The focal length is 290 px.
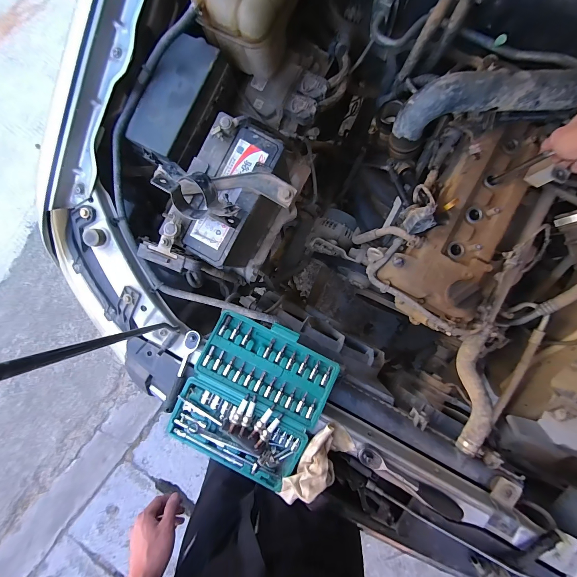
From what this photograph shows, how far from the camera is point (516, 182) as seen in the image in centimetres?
58.6

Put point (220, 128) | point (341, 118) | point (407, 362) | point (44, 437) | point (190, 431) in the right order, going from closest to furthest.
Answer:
point (220, 128), point (190, 431), point (341, 118), point (407, 362), point (44, 437)

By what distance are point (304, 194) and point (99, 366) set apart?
4.602ft

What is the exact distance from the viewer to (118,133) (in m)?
0.507

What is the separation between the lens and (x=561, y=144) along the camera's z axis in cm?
40.8

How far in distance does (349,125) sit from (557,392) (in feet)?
3.287

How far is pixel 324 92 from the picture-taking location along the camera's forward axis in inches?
24.10

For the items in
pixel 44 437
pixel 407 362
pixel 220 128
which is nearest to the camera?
pixel 220 128

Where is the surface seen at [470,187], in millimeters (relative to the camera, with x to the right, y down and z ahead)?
(365, -204, 585)

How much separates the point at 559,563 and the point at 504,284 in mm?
504

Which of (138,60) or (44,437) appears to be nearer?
(138,60)

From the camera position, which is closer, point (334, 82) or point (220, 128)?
point (220, 128)

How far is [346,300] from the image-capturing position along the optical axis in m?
1.474

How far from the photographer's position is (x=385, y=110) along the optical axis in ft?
2.069

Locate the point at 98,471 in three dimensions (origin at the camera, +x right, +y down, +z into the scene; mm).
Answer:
(-1017, 981, 1558)

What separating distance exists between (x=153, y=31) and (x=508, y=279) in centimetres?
83.2

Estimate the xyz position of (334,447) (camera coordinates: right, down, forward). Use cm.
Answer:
(8.1, 28.4, 52.0)

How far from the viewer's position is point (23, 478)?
1.616 m

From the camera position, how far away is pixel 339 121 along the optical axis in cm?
104.8

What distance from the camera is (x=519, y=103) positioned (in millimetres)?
490

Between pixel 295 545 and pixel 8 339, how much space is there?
1944mm

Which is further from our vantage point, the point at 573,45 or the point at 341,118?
the point at 341,118

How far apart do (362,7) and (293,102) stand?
28.1 centimetres
